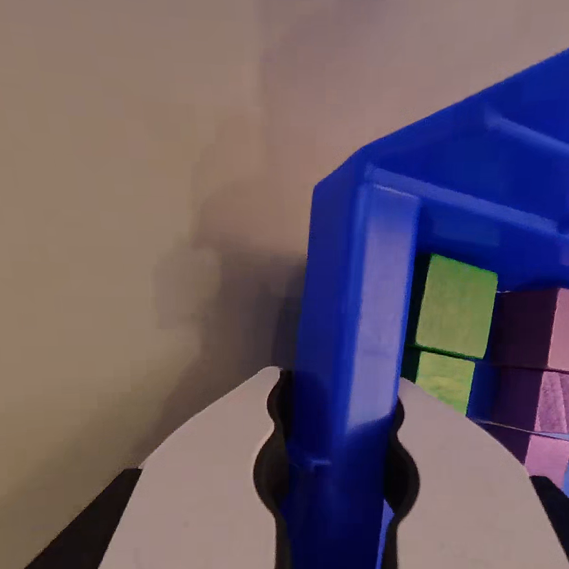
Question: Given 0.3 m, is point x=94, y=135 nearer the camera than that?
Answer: yes

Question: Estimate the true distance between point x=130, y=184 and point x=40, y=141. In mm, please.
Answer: about 20 mm

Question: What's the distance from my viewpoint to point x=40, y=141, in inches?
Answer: about 5.5 in

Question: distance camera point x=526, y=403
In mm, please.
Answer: about 158 mm

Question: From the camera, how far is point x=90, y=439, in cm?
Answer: about 13.3 cm

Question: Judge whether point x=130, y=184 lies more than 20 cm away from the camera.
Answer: no

